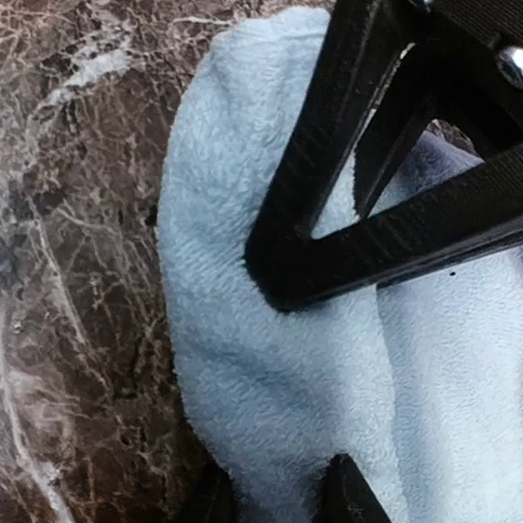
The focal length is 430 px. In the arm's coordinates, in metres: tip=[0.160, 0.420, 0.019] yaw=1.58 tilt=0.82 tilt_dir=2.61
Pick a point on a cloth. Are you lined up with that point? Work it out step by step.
Cloth: at (491, 393)
Where the gripper would land if lowered straight down: (279, 475)
Offset right in the image ≈ 0.074 m
Offset up in the image ≈ 0.014 m
Image right, in the arm's axes = (cos(yaw), sin(yaw)) = (cos(1.58), sin(1.58)) = (-0.009, 1.000)
Image up, in the arm's axes = (-sin(yaw), cos(yaw)) = (-1.000, -0.009)
Move = offset right × image right + offset up × image up = 0.074 × (-0.009, 1.000) + 0.014 × (-1.000, -0.009) = (-0.015, 0.074) m
Target = tip + move = (0.160, 0.420) + (-0.015, 0.074) = (0.145, 0.494) m
Length of the move = √((-0.015)² + 0.074²) = 0.076 m
Lined up (within 0.02 m)? 0.076 ≥ 0.02, so no
